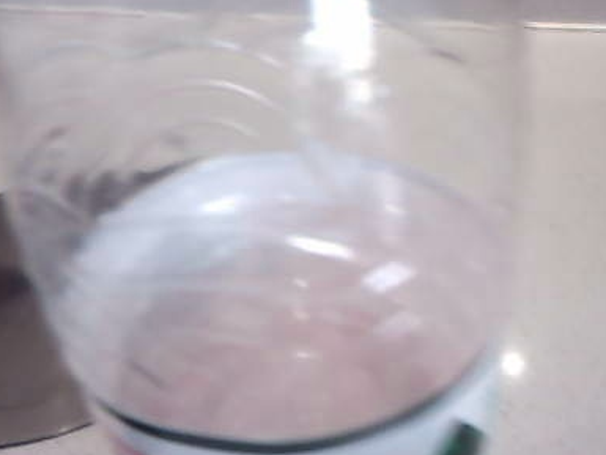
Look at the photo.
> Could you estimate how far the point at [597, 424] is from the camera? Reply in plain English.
The point at [597, 424] is at a depth of 23.2 cm.
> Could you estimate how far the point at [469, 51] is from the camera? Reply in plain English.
The point at [469, 51] is at a depth of 48.5 cm.
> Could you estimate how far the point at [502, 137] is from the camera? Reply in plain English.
The point at [502, 137] is at a depth of 39.0 cm.
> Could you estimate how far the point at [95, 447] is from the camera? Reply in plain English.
The point at [95, 447] is at a depth of 24.6 cm.
